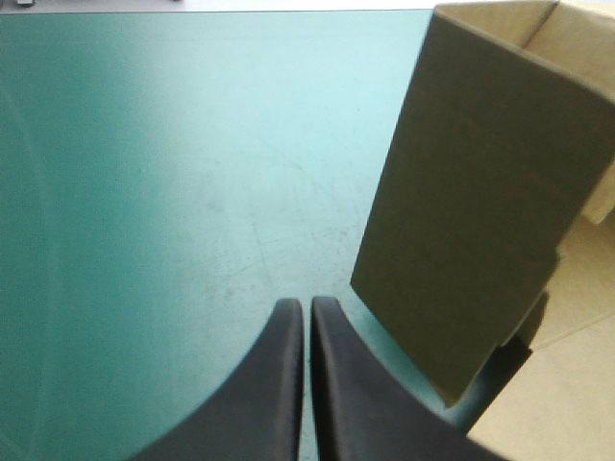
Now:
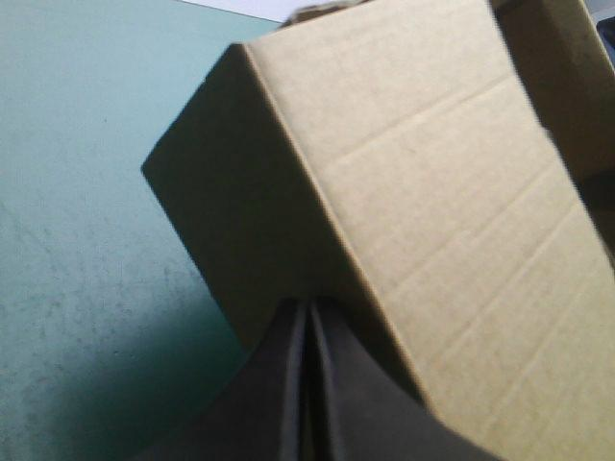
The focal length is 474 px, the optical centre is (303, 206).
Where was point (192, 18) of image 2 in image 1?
[416, 18]
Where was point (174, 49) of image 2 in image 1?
[403, 46]
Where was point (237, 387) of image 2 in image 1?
on the gripper
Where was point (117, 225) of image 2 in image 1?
[377, 182]
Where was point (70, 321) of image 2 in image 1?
[354, 246]
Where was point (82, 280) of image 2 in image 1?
[358, 220]
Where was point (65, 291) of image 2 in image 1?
[348, 226]
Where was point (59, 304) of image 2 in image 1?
[345, 235]
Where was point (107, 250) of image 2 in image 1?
[372, 199]
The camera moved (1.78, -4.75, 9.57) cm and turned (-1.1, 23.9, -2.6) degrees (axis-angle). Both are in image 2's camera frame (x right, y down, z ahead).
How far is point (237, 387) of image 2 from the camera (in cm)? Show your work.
Same point in image 1: it moves with the camera, so can't triangulate
Depth by eye ≈ 7.7 cm
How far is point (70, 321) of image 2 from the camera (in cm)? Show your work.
Same point in image 1: (354, 246)
Lens distortion: small
Without the rotation = (354, 246) rotated by (1.1, -23.9, 2.6) degrees = (150, 236)
Disparity in y = 236 − 321 = -85 px
Pixels from centre = 236 − 206 = 30 px
Depth = (focal length × move down − pixels from centre × move ahead) ÷ disparity = (474 × (-4.75) − 30 × 9.57) ÷ (-85) = (-2251.5 − 287.1) ÷ (-85) = -2538.6 ÷ (-85) = 29.9 cm
